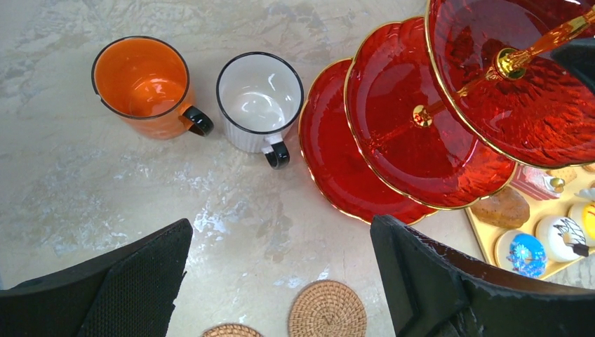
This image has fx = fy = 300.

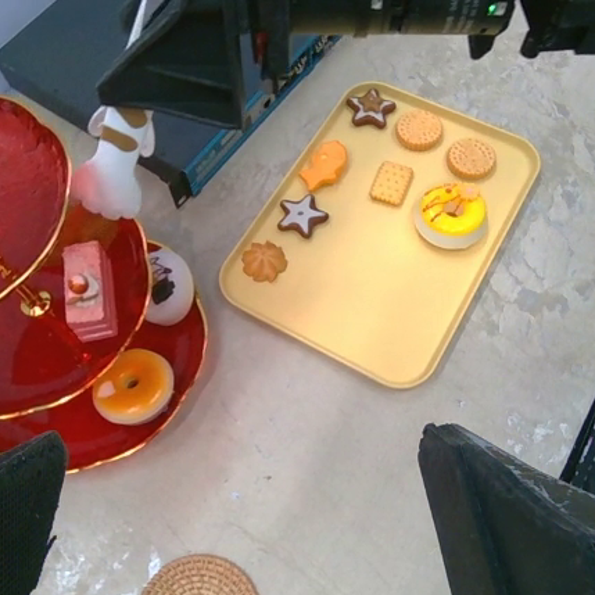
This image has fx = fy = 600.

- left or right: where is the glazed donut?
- Left
